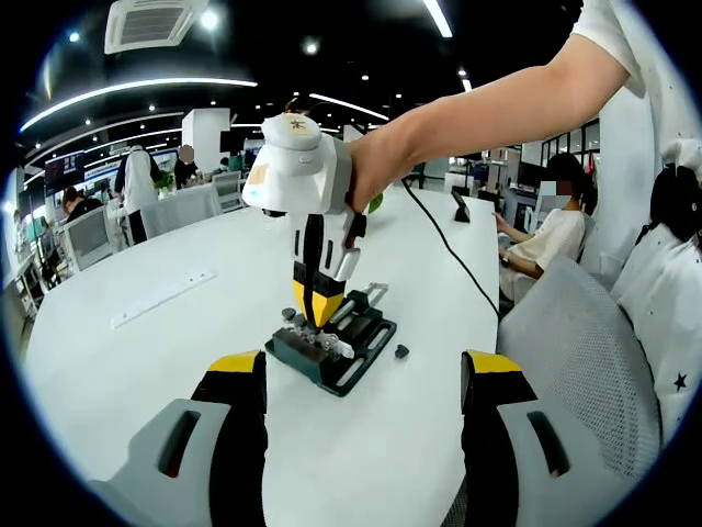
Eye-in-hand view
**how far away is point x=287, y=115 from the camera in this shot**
Maybe 13.3 cm.

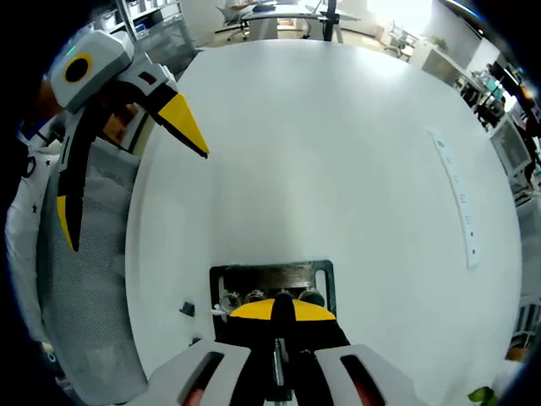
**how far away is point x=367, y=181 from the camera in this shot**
Maybe 22.4 cm.

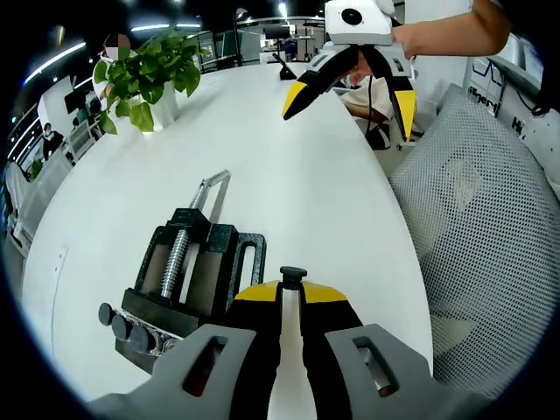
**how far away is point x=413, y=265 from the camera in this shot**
Maybe 15.4 cm.

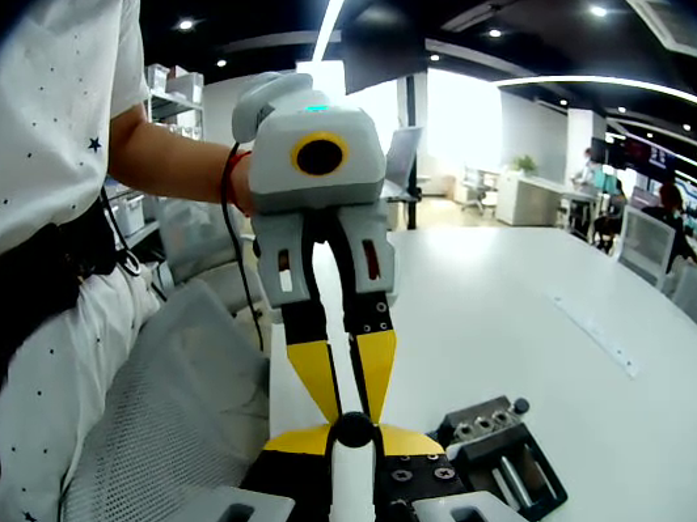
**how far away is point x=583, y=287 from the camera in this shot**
Maybe 54.6 cm.

